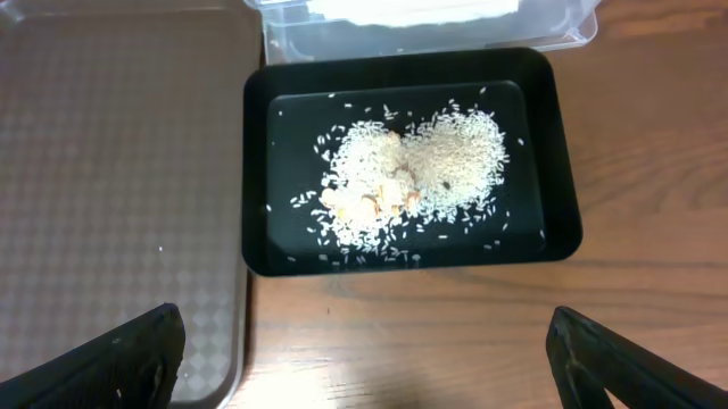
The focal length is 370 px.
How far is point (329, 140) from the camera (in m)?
0.35
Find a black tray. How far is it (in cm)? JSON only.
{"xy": [413, 83], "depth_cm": 35.5}
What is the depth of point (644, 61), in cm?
35.9
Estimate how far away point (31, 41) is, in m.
0.39
